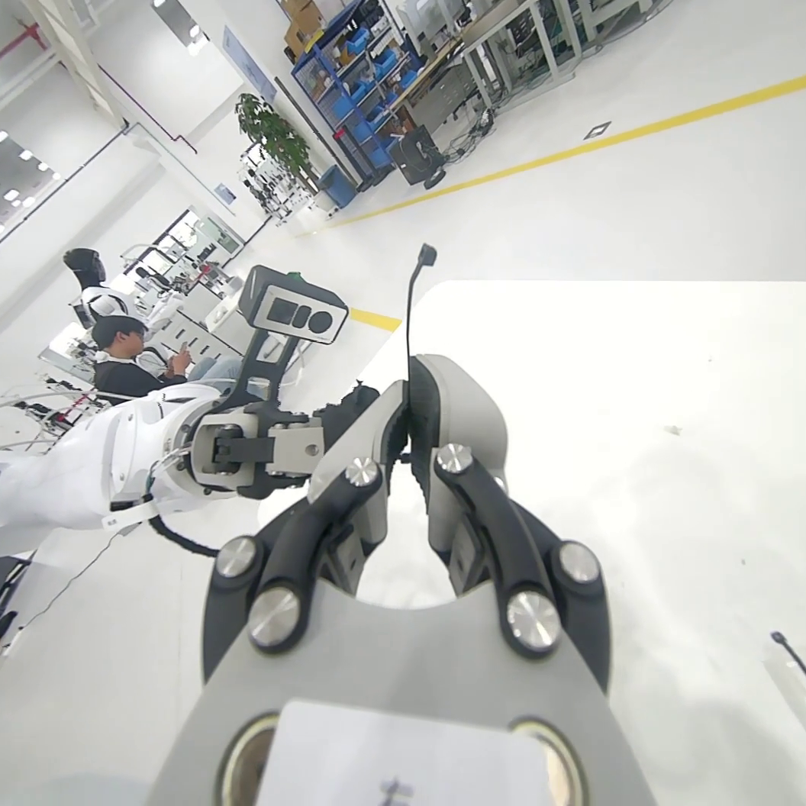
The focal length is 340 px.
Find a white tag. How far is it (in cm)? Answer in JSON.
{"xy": [332, 754], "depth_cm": 4.2}
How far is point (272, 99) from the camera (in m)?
4.167
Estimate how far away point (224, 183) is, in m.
5.432
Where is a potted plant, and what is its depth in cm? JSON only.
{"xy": [260, 121], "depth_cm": 423.4}
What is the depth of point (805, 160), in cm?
112.3
